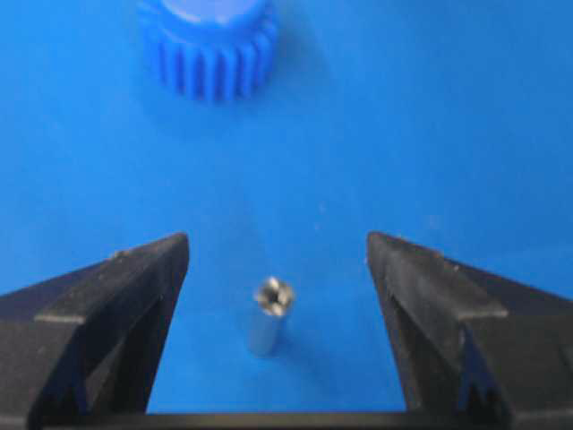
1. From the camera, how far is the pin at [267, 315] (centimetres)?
18 centimetres
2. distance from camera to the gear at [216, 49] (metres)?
0.25 metres
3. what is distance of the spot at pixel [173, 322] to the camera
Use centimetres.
22 centimetres
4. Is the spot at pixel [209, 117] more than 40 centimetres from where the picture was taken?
No
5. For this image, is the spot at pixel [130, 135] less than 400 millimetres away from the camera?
Yes
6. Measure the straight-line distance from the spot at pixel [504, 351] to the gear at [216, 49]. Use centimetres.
20 centimetres
